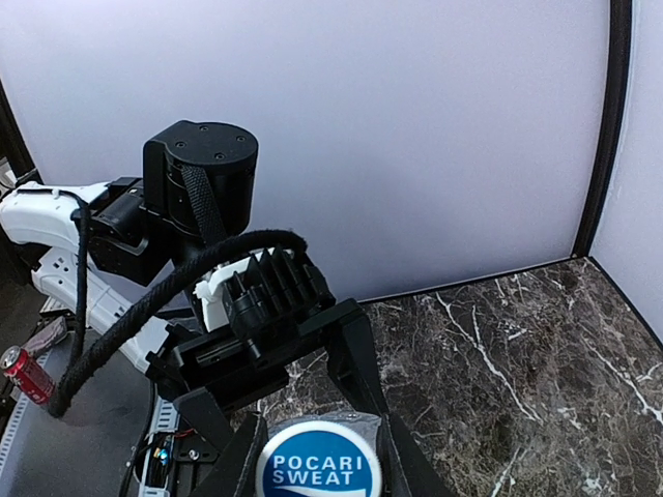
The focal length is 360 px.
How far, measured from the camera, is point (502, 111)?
0.467 m

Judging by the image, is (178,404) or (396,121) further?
(396,121)

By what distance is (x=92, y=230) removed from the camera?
9.16 inches

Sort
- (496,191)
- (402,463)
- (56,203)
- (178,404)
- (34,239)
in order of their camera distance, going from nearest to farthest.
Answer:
(402,463), (178,404), (56,203), (34,239), (496,191)

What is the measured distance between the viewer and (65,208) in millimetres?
251

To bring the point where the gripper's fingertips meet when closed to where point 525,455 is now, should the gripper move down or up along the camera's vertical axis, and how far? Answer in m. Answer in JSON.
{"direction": "down", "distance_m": 0.207}

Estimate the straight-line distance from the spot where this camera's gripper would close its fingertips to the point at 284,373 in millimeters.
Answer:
135

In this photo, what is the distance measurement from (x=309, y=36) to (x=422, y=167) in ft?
0.829

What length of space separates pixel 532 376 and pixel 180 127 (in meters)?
0.524

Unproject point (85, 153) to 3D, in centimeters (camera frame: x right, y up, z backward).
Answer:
(-36.5, 14.8, -45.2)

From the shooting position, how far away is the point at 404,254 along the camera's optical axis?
1.994ft

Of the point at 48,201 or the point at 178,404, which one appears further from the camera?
the point at 48,201

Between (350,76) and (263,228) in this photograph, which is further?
(263,228)

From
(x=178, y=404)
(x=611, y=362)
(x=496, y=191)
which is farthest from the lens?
(x=496, y=191)

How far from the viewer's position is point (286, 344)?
186mm

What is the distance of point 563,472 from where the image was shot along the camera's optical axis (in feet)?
1.009

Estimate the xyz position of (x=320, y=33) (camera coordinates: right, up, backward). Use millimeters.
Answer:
(-1, 273, -393)

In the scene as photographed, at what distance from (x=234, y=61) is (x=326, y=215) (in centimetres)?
26.8

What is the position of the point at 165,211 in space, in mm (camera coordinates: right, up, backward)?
(-104, 25, -219)

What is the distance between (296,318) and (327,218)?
1.204 feet

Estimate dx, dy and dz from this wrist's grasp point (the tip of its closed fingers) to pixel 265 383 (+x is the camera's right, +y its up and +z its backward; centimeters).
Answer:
(-3.6, -3.3, -11.9)

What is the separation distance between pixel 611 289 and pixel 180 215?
706 mm

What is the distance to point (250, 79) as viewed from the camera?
1.383ft

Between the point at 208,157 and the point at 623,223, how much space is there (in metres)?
0.706

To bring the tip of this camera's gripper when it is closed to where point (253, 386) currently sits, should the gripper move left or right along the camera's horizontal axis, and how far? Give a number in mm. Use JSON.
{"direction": "left", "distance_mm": 43}

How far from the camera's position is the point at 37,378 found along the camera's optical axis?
1.548ft

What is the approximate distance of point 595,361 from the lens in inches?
16.26
